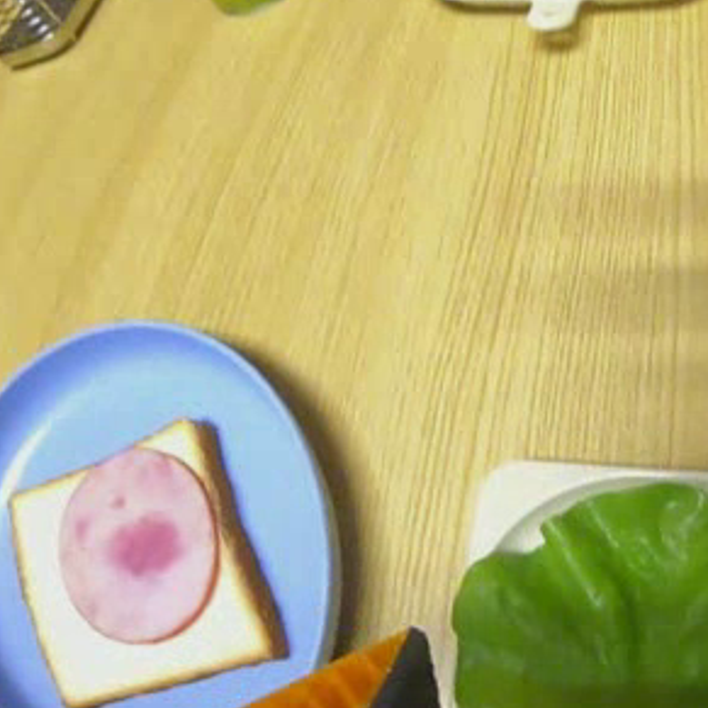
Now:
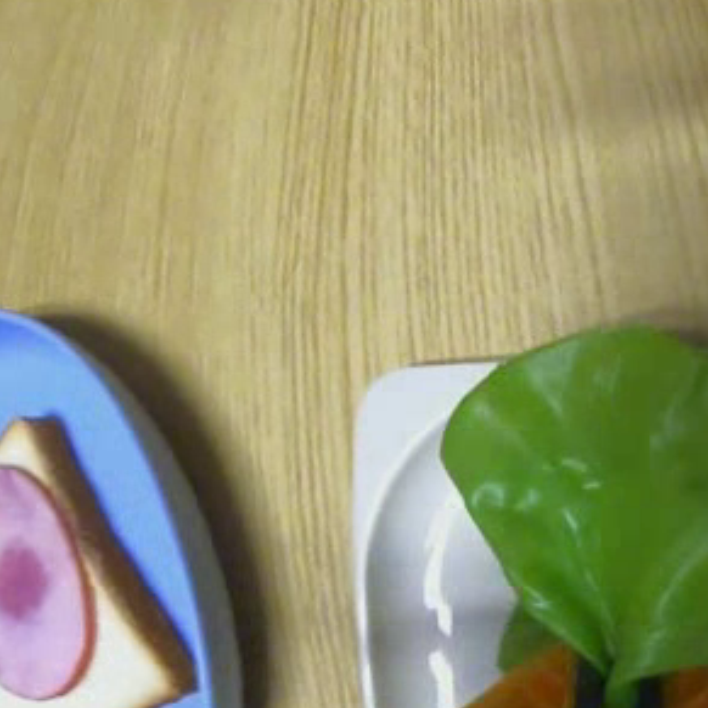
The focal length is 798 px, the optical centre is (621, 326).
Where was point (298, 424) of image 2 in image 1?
[425, 480]
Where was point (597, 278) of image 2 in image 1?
[671, 427]
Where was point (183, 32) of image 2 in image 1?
[380, 140]
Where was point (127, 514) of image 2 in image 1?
[261, 514]
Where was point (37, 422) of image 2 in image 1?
[200, 424]
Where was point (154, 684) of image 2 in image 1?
[251, 650]
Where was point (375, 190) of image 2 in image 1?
[521, 321]
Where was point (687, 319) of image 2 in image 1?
out of view
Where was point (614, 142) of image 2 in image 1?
[704, 324]
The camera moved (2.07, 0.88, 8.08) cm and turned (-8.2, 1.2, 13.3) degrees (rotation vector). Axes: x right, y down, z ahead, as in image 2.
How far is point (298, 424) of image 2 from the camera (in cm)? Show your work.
Same point in image 1: (425, 480)
Lens distortion: too large to triangulate
Estimated depth ~ 20.2 cm
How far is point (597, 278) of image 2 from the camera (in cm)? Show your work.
Same point in image 1: (671, 427)
Lens distortion: too large to triangulate
Estimated depth ~ 20.0 cm
